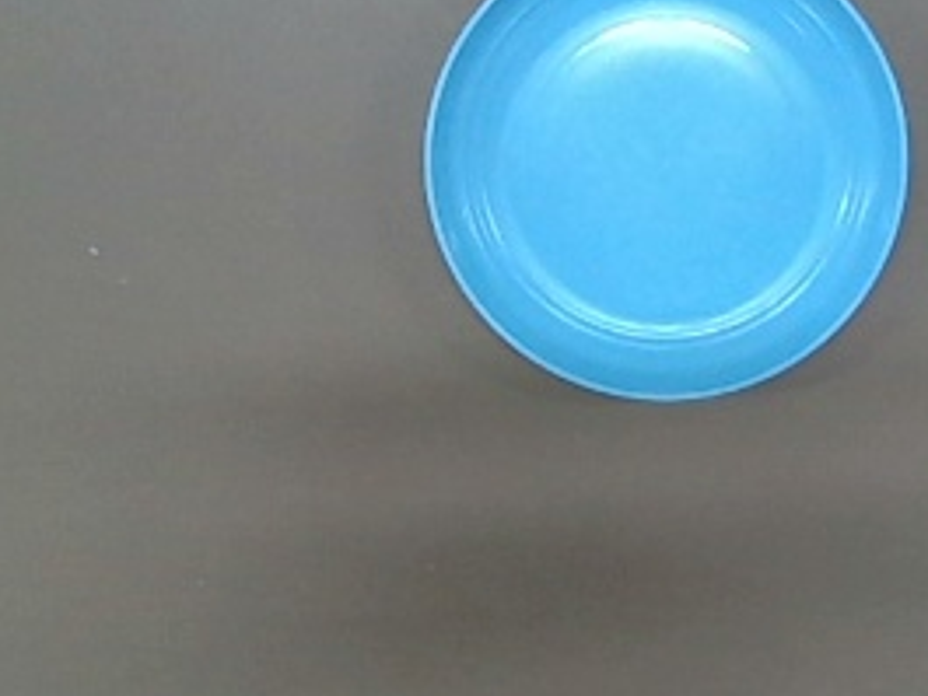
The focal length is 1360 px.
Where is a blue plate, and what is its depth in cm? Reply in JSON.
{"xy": [667, 120], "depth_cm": 57.0}
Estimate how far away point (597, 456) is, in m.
0.598
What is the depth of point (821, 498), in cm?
60.1
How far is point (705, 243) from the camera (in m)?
0.577
